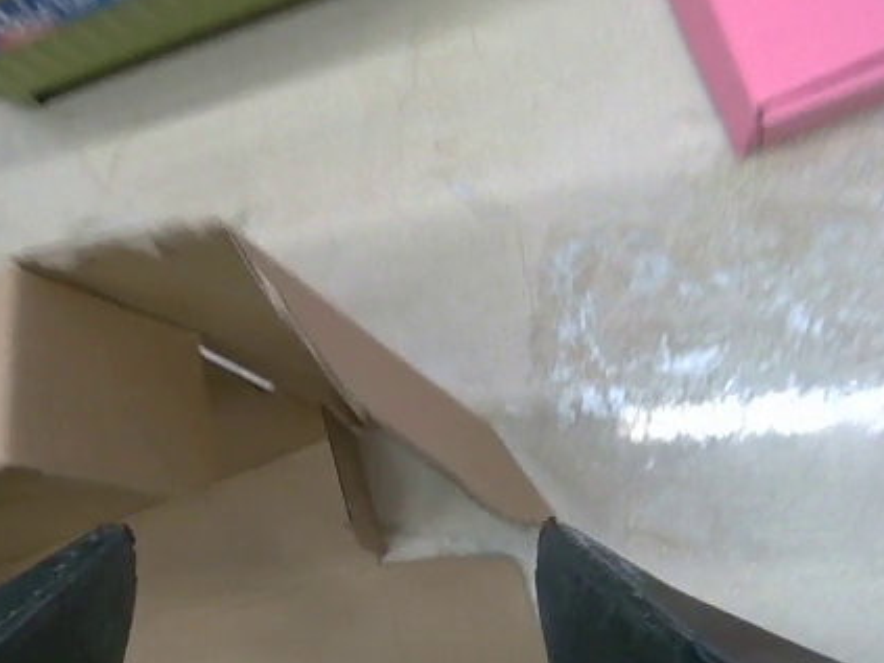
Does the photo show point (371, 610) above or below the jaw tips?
below
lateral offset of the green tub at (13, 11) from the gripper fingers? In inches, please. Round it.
6 inches to the left
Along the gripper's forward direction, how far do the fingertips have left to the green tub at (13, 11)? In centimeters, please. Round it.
30 centimeters
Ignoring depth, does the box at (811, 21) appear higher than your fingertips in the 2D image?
yes
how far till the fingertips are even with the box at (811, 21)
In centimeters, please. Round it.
20 centimeters
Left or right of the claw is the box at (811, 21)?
right
